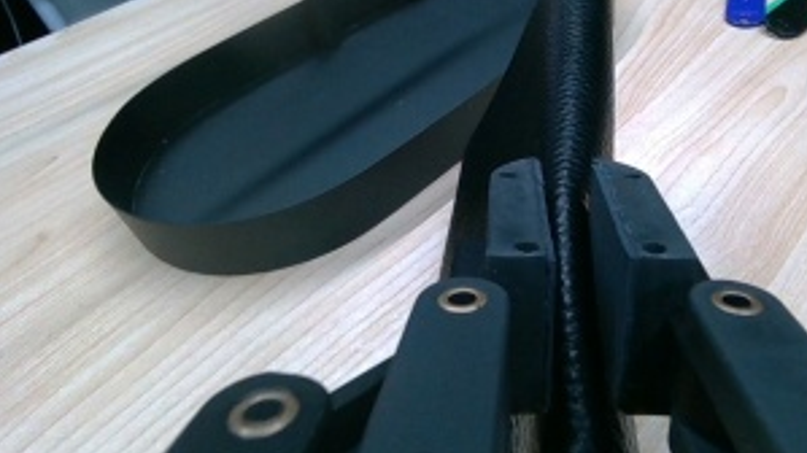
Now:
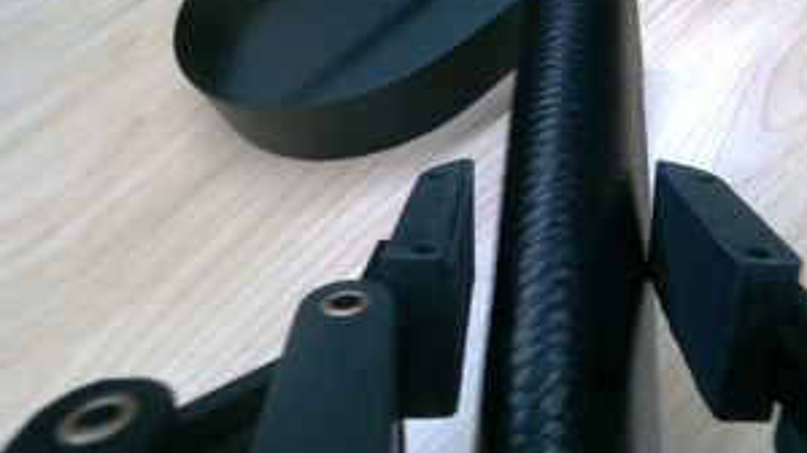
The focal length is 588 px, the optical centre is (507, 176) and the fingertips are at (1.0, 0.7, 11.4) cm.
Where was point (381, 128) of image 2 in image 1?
[291, 244]
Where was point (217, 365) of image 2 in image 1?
out of view
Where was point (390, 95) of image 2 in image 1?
[299, 213]
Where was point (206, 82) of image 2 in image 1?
[121, 199]
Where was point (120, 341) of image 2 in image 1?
out of view
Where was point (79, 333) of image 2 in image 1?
out of view
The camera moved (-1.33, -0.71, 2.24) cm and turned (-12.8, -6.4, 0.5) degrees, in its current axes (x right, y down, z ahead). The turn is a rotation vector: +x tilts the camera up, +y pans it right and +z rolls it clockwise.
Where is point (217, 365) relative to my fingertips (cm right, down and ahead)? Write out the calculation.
In image 1: out of view, so can't triangulate
Depth by eye ≈ 18.7 cm
Right of the camera = (x - centre x) · depth / focal length = (217 - 507) · 18.7 / 588 = -9.2 cm
Down from the camera = (y - centre y) · depth / focal length = (365 - 176) · 18.7 / 588 = 6.0 cm
Offset = (right, down, depth) - fingertips = (-9.2, 6.0, 18.7) - (1.0, 0.7, 11.4) = (-10.2, 5.3, 7.3) cm
If I closed now, would that point be between the fingertips? no
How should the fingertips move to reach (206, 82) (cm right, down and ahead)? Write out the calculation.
In image 1: (121, 199)
Lens distortion: small, but there's too little parallax to triangulate reliably
Depth by eye ≈ 25.1 cm
Right of the camera ≈ -13.0 cm
Down from the camera ≈ -4.0 cm
Offset = (right, down, depth) - fingertips = (-13.0, -4.0, 25.1) - (1.0, 0.7, 11.4) = (-14.0, -4.7, 13.7) cm
If I closed now, would that point be between the fingertips? no
